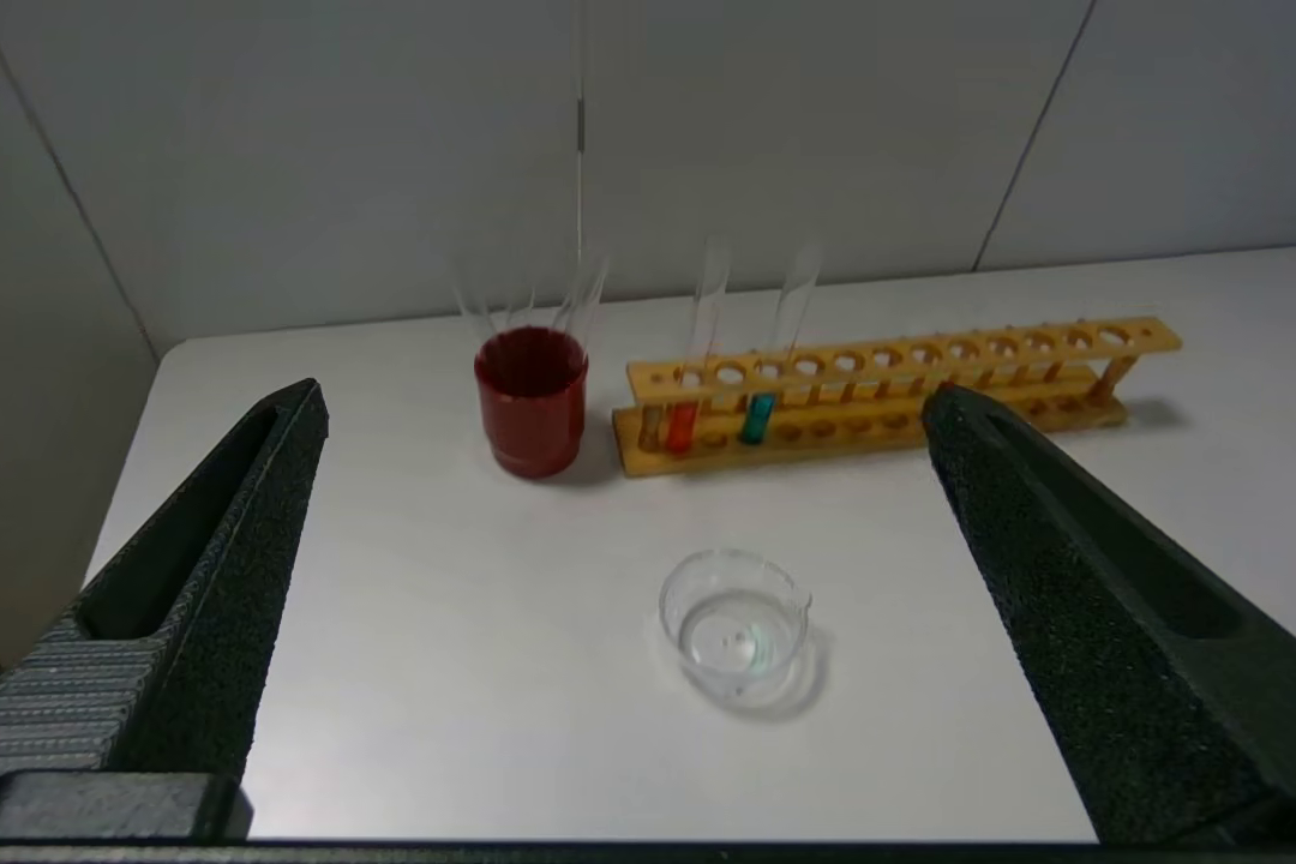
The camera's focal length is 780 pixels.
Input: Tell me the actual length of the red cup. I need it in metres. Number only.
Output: 0.113
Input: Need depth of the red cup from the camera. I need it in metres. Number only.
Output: 0.583
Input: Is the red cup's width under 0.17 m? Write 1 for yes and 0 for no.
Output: 1
